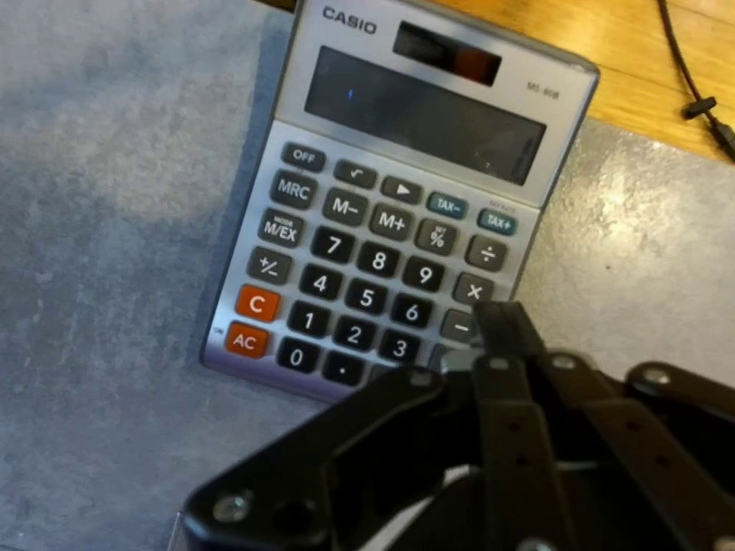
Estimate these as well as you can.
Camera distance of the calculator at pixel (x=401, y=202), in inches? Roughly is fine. 8 inches
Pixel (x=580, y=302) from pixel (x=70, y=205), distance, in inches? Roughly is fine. 8 inches
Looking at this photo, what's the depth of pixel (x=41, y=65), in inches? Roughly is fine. 8 inches
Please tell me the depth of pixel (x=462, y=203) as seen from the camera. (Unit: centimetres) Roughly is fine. 20 centimetres
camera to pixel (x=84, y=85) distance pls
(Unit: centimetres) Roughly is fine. 21 centimetres
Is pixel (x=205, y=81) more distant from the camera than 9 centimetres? yes
